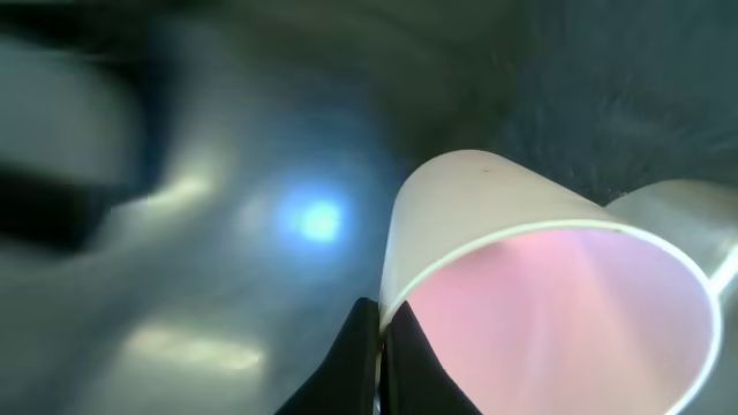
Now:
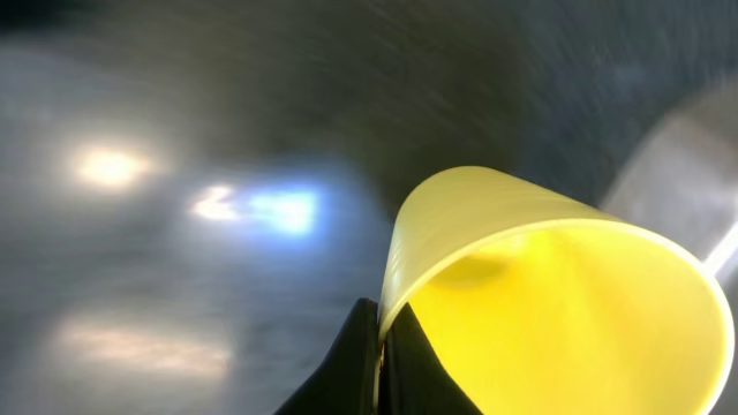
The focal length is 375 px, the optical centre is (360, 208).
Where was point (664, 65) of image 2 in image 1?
[571, 185]
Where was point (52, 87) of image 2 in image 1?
[159, 227]
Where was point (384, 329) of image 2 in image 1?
on the gripper
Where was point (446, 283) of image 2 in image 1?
hidden
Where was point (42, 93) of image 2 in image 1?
[153, 231]
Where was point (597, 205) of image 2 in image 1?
hidden
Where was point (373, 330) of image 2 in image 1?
on the gripper
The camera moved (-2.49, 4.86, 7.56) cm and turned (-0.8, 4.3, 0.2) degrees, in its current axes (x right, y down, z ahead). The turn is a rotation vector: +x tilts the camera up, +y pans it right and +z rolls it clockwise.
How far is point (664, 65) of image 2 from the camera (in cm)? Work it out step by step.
Same point in image 1: (571, 185)
Lens distortion: small
Corrected for the turn = (571, 185) rotated by (0.8, -4.3, -0.2) degrees = (535, 180)
Parallax in x = 535 - 664 = -129 px
Pixels from centre = 535 - 360 = 175 px
Depth = (focal length * move right - pixels from centre * move ahead) / parallax = (375 * (-2.49) - 175 * 7.56) / (-129) = (-933.75 - 1323) / (-129) = -2256.75 / (-129) = 17.5 cm
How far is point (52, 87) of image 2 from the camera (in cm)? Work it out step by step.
Same point in image 1: (159, 227)
Lens distortion: small
Corrected for the turn = (159, 227) rotated by (0.8, -4.3, -0.2) degrees = (121, 223)
Parallax in y = 223 - 87 = 136 px
Pixels from centre = 223 - 208 = 15 px
Depth = (focal length * move down - pixels from centre * move ahead) / parallax = (375 * 4.86 - 15 * 7.56) / 136 = (1822.5 - 113.4) / 136 = 1709.1 / 136 = 12.6 cm
